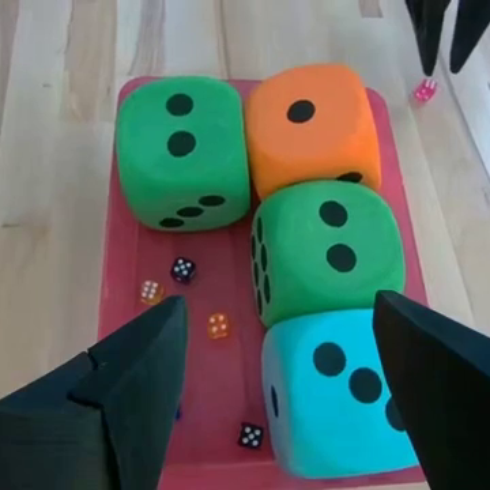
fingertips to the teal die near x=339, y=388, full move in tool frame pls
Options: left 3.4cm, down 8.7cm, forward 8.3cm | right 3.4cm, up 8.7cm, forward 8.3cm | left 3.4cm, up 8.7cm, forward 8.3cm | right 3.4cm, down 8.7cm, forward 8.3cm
right 3.4cm, down 8.7cm, forward 8.3cm
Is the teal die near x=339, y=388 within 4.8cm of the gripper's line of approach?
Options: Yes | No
No
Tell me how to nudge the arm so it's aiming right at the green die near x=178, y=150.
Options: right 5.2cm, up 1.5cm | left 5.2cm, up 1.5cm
left 5.2cm, up 1.5cm
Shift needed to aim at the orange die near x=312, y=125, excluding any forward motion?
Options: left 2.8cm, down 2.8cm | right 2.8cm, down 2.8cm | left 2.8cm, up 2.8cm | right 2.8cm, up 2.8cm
right 2.8cm, up 2.8cm
